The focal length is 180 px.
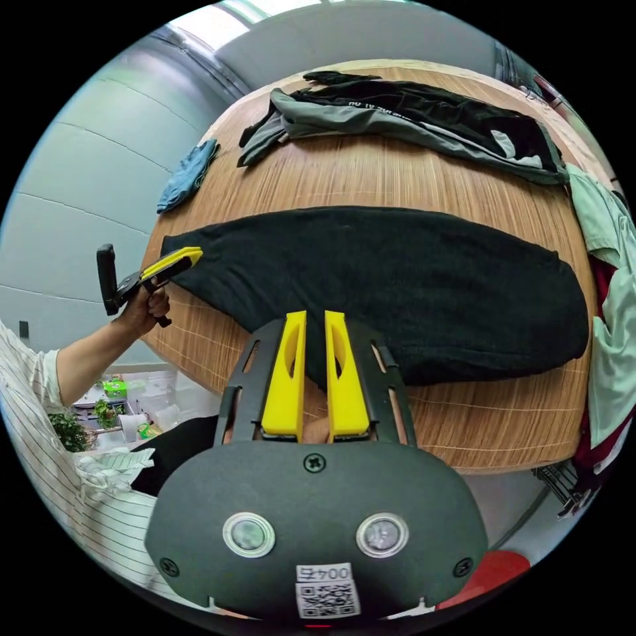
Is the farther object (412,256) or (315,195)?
(315,195)

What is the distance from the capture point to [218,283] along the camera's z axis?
363 mm

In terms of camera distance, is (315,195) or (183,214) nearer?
(315,195)

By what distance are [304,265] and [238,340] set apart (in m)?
0.21

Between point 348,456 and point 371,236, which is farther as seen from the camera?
point 371,236

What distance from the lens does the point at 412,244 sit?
23.3cm

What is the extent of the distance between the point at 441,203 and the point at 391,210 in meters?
0.12

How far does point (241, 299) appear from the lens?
33.6 cm

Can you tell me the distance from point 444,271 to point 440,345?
0.332 ft

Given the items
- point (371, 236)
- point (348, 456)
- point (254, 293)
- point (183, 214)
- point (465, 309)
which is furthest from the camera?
point (183, 214)

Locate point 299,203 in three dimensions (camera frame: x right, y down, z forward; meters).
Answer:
(-0.044, -0.259, 0.353)

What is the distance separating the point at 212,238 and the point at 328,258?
33.5 centimetres

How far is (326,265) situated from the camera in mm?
280

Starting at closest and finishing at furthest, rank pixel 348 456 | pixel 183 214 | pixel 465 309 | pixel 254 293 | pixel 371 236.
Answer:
pixel 348 456, pixel 465 309, pixel 371 236, pixel 254 293, pixel 183 214

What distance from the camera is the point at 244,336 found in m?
0.36

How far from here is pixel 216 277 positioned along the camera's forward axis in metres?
0.37

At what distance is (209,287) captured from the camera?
37.0 centimetres

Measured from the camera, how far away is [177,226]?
1.847 feet

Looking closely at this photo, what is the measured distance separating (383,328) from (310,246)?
177 mm

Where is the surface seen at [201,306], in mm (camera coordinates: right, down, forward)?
(-318, -44, 433)

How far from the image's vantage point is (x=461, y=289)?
205 millimetres

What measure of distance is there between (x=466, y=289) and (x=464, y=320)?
0.04m

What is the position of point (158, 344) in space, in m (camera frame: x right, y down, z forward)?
(-0.600, 0.081, 0.527)
